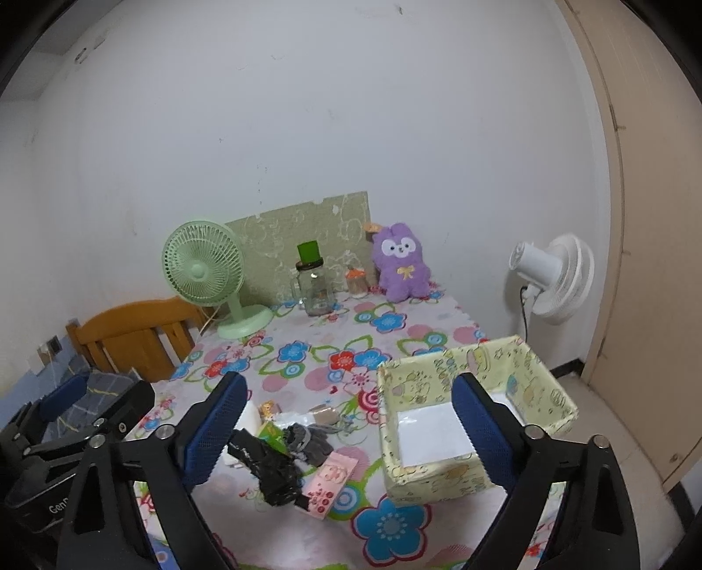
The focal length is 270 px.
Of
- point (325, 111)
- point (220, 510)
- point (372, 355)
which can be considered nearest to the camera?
point (220, 510)

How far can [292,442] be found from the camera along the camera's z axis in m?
0.29

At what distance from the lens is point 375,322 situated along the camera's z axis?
0.61 metres

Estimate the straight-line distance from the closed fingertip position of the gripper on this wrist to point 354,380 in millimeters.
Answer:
331

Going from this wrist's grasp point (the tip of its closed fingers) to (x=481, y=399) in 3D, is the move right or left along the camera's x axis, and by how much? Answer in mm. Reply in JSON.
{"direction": "right", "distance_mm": 49}

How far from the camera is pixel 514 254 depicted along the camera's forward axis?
69.3 centimetres

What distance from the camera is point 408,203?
0.73 meters

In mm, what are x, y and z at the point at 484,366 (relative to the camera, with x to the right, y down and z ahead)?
(176, 86, 313)

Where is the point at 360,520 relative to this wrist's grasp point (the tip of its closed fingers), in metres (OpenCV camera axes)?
(0.011, 0.200, 0.091)

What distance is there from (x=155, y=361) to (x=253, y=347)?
62.7 cm

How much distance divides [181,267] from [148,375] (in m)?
0.70

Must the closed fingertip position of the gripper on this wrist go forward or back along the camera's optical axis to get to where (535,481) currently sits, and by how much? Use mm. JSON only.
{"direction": "back", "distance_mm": 84}

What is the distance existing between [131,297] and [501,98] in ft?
4.85

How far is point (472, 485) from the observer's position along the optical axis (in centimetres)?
20.2

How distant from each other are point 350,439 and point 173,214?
807 millimetres

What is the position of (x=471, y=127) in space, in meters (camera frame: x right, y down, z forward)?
(0.370, -0.521, 0.630)

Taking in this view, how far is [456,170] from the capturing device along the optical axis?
68.7 cm

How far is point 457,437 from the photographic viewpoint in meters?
0.29

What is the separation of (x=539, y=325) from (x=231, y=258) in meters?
1.12

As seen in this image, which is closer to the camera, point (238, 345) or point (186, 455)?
point (186, 455)

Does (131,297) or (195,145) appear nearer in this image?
(195,145)

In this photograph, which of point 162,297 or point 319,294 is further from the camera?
point 162,297

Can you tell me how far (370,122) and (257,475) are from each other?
803 millimetres

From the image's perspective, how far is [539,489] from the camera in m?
0.04

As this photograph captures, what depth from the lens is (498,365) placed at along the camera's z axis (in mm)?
313

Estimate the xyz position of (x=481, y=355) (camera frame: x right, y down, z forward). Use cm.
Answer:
(16.7, 6.9, 30.9)

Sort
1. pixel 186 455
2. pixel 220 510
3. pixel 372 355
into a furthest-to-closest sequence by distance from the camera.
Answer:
1. pixel 372 355
2. pixel 220 510
3. pixel 186 455
